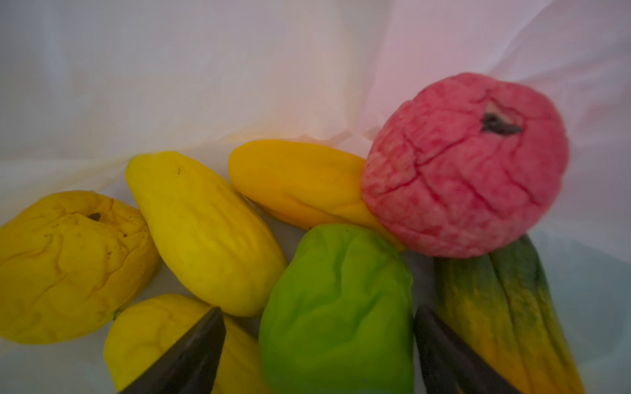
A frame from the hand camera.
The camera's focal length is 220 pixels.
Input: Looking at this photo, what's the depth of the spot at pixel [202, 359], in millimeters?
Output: 84 mm.
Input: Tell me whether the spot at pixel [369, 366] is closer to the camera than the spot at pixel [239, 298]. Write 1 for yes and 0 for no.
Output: 1
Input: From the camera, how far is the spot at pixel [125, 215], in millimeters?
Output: 132 mm.
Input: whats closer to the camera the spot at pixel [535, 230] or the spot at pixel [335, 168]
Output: The spot at pixel [335, 168].
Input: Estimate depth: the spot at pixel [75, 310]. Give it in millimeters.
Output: 113 mm.
